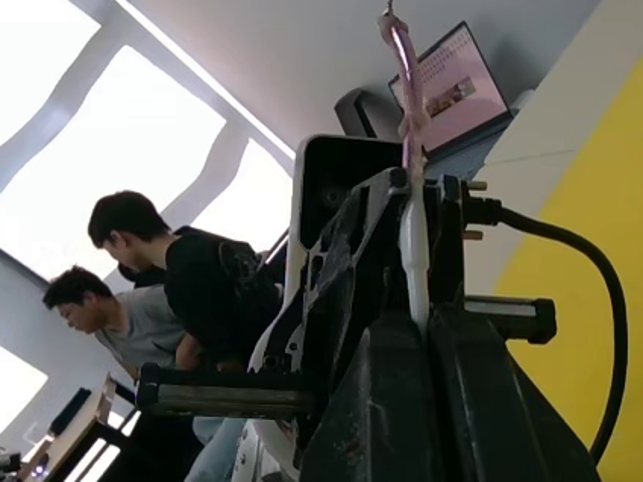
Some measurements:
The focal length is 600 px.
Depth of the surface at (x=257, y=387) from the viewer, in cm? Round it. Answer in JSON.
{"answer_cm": 14}
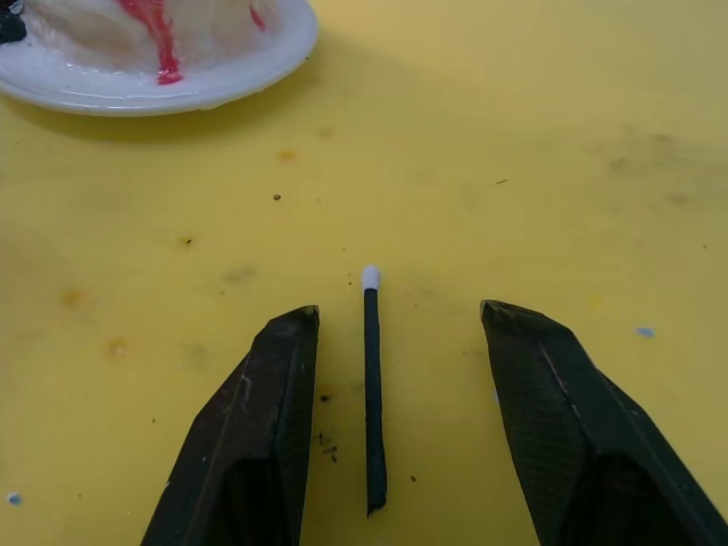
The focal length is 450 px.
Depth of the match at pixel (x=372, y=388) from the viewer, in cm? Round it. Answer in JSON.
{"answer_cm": 10}
